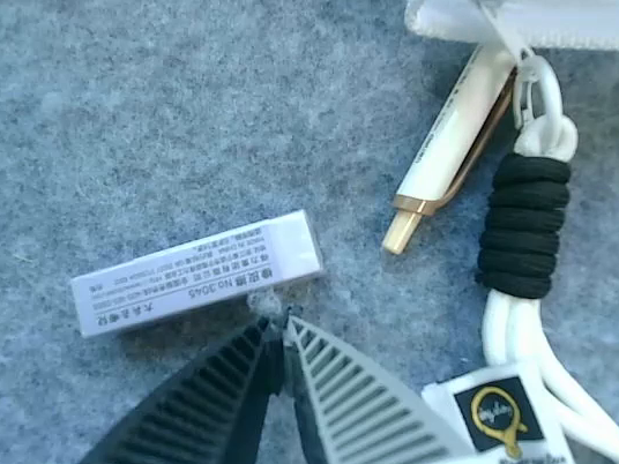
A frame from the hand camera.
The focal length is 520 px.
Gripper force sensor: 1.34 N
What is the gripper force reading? 1.34 N
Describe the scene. A dark ribbed gripper reaches in from the bottom edge over a grey-blue, felt-like surface. A white block printed with small text lies near its tips, and a white pen with a copper-coloured clip is at the upper right. Along the right side is a white cord wrapped in black, with a white tag bearing a black and yellow design below it.
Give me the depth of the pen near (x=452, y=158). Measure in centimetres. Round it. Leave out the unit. 13
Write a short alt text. A robot gripper hovers over a grey-blue felt surface with a white eraser, a pen and a corded strap.
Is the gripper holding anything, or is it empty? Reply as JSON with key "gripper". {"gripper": "empty"}
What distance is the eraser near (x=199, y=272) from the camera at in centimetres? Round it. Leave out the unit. 12
